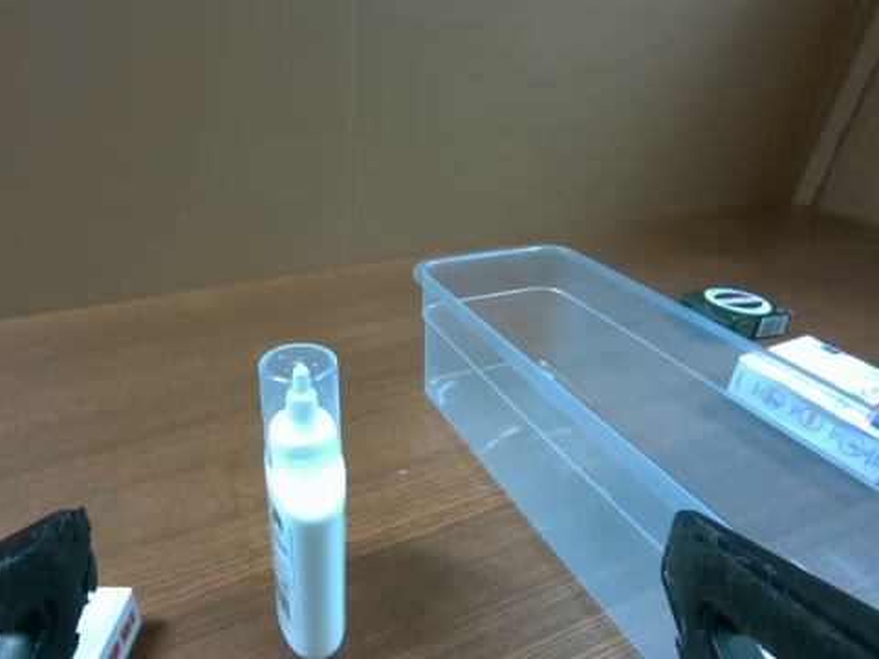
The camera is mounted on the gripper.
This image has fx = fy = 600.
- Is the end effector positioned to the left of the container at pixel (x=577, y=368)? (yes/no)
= Yes.
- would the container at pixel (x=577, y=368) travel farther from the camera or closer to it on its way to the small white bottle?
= closer
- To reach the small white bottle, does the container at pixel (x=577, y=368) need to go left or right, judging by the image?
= left
